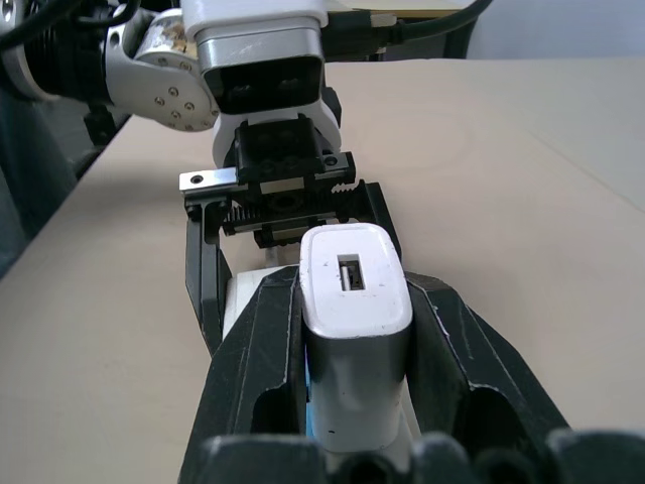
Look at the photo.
**how far is pixel (250, 59) from the white charger at pixel (355, 293) in real life
[a] 38 mm
[b] 173 mm
[c] 18 mm
[d] 81 mm**
[d] 81 mm

**What's the range from the camera to pixel (127, 75)?
[a] 121 mm
[b] 216 mm**
[b] 216 mm

**Would the white charger at pixel (355, 293) be more than 44 mm from the camera in this shot?
[a] Yes
[b] No**
[a] Yes

**Order pixel (250, 59) and pixel (244, 159) by distance to the camera: which is closest?
[a] pixel (244, 159)
[b] pixel (250, 59)**
[b] pixel (250, 59)

